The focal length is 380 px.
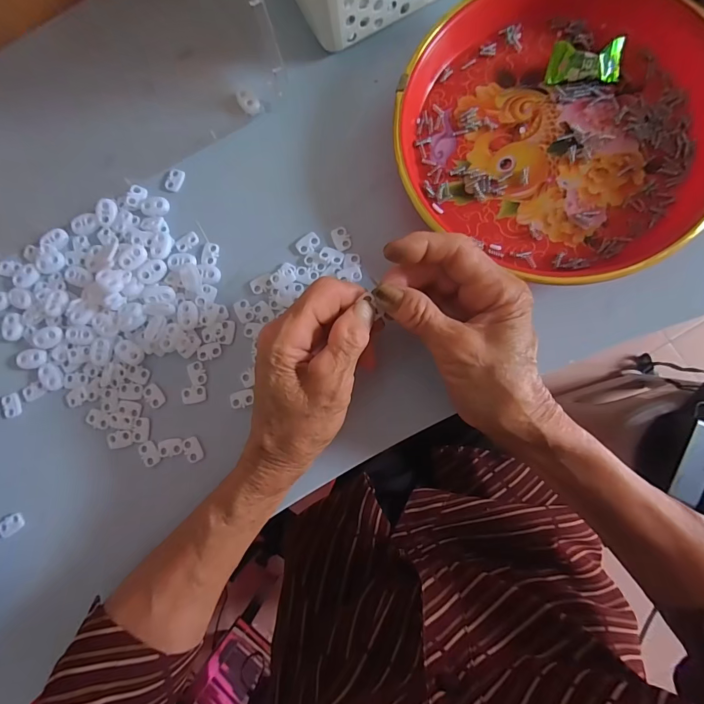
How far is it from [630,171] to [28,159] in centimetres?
48.8

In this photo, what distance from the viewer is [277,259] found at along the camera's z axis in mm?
294

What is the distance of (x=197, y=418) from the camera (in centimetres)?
28.5

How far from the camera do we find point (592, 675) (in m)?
0.219

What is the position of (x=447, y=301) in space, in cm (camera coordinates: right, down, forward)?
(6.1, -3.2, 24.6)

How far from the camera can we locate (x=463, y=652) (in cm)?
25.1

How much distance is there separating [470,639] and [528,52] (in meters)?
0.427

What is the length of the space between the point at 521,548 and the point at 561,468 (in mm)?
180

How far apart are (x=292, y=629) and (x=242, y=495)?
0.212m

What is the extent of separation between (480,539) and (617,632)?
0.127m

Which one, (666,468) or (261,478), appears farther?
(666,468)

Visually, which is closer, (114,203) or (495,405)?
(495,405)

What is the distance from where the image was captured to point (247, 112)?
0.999 feet

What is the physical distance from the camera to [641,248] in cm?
25.7

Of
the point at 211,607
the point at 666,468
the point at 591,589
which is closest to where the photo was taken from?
the point at 211,607

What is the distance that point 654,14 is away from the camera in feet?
0.866

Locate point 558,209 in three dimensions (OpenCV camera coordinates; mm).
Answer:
(148, -102, 274)

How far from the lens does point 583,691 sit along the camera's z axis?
208 millimetres

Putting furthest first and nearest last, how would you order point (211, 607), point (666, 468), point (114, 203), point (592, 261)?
point (666, 468) > point (114, 203) > point (592, 261) > point (211, 607)

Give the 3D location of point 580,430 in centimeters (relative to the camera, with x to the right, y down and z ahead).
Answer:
(13.0, 4.5, 21.8)

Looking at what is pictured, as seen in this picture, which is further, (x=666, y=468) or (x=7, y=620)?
(x=666, y=468)

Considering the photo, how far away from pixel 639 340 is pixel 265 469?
1.060 meters

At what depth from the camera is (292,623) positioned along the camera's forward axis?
350mm
